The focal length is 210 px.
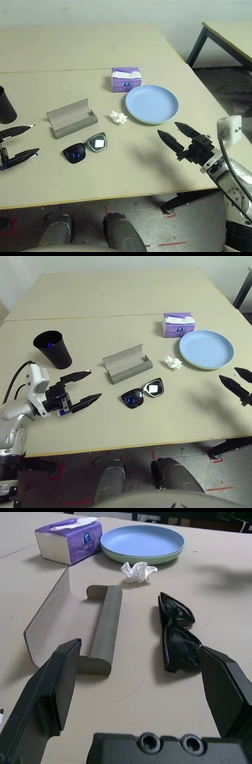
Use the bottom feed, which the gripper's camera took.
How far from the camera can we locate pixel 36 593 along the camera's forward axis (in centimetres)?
35.4

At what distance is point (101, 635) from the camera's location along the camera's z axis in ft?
0.77

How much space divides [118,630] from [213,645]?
0.410 feet

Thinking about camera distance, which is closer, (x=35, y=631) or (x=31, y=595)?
(x=35, y=631)

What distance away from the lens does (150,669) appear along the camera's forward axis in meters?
0.24

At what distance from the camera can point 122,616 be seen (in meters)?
0.31

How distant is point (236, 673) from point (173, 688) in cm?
13.3

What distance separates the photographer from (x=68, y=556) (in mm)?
424

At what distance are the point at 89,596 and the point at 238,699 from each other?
0.956ft

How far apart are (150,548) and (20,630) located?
1.126 feet

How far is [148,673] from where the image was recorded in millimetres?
232

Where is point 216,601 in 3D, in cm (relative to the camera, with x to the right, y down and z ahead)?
(14.7, -6.1, 34.1)

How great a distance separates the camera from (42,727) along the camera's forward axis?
3.15 inches

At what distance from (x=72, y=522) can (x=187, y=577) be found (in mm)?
273

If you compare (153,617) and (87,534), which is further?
(87,534)

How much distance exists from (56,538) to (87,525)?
7.4cm

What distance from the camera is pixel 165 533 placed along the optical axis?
51.9 centimetres

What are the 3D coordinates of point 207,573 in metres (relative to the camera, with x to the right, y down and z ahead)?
(0.161, -0.127, 0.413)

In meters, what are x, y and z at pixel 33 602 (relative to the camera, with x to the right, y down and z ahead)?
(-0.150, -0.059, 0.334)

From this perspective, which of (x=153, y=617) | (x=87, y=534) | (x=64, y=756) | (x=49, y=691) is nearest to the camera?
(x=49, y=691)

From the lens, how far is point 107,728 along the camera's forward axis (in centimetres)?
18.8

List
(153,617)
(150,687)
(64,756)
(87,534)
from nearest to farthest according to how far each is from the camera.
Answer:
(64,756), (150,687), (153,617), (87,534)

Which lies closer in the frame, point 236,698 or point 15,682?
point 236,698
